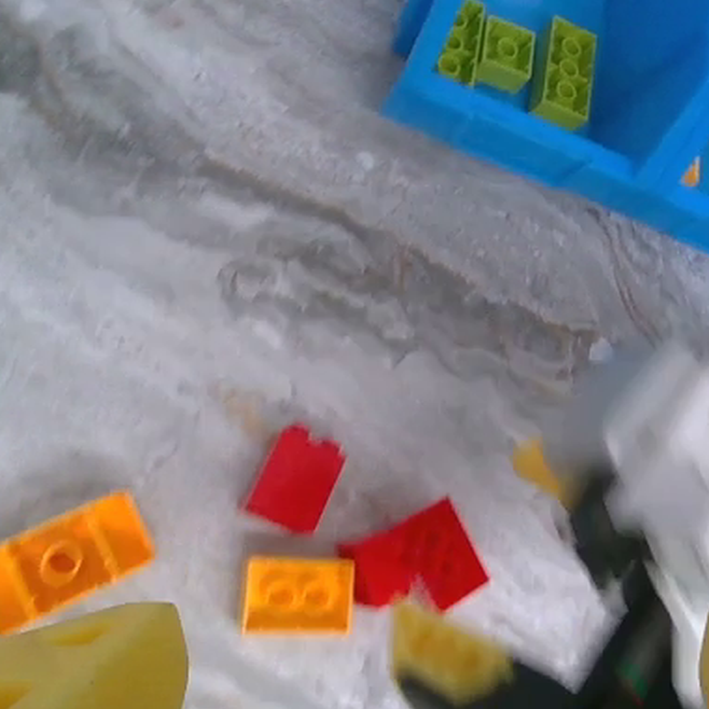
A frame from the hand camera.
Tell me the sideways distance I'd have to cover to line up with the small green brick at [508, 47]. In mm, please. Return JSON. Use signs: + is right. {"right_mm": 39}
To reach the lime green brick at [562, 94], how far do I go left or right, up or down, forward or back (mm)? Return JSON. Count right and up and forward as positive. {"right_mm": 72, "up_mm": 31, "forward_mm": 395}
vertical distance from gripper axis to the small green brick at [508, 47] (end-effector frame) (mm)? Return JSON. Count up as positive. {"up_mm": 56}
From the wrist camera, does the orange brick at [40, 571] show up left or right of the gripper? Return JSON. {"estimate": "left"}
